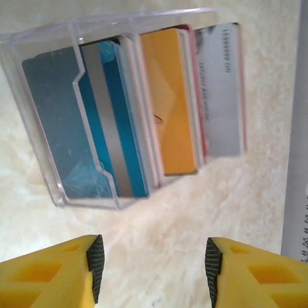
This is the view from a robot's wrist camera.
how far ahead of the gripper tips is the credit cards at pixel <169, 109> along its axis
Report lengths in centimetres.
7.5 cm
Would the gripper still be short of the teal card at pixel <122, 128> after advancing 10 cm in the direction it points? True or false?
false
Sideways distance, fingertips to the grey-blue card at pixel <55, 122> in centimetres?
left by 5.5 cm
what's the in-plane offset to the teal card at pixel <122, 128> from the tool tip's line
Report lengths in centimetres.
left by 1.7 cm, up by 2.6 cm
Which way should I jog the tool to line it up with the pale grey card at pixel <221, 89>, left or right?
right
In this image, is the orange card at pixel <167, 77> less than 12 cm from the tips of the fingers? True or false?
true
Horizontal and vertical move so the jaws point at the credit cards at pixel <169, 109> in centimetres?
right by 0.8 cm, up by 3.2 cm
